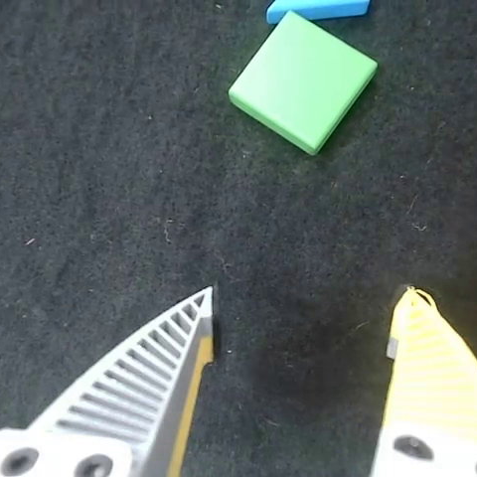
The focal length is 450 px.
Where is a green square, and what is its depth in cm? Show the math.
Pixel: (303, 80)
Endpoints: (268, 127), (334, 36)
Apparent size = sqrt((334 - 268)^2 + (127 - 36)^2) = 112 px
True size ≈ 3.6 cm
Depth = focal length * true size / apparent size = 450 * 3.6 / 112 = 14.5 cm
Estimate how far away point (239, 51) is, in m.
0.16
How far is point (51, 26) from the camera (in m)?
0.17
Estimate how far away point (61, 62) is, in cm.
16.8
